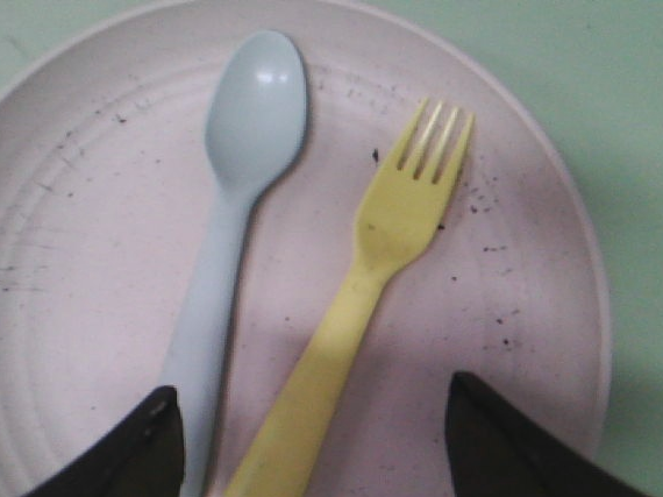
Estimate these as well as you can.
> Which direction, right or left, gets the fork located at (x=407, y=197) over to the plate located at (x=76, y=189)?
Left
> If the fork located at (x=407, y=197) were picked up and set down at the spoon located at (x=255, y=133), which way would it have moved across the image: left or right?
Left
